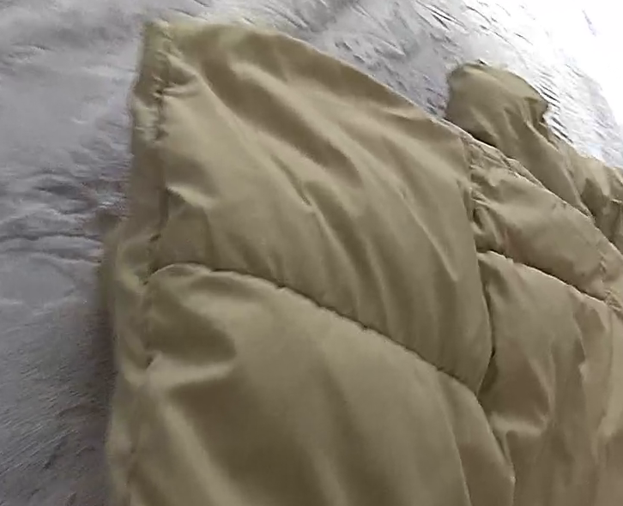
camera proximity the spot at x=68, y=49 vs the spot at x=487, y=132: the spot at x=68, y=49
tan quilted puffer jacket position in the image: x=318, y=371
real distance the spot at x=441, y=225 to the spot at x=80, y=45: 15.1 cm
